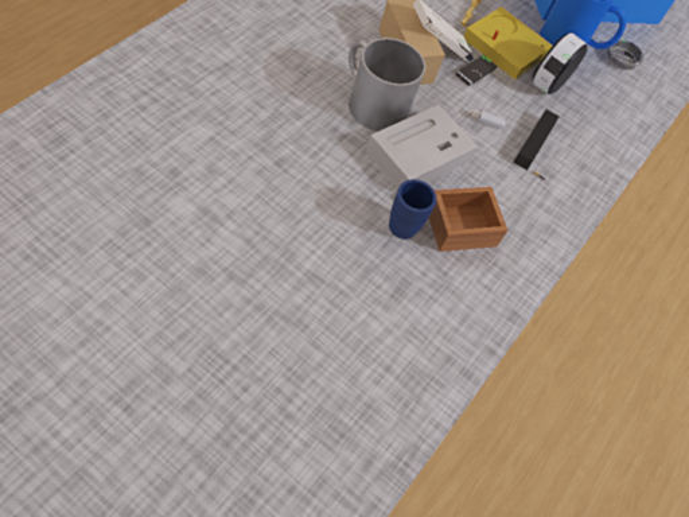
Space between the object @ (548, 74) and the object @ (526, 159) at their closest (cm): 3.2
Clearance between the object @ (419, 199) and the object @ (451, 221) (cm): 1.5
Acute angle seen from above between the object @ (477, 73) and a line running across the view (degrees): 44
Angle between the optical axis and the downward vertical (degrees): 33
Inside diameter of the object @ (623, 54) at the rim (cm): 4.8
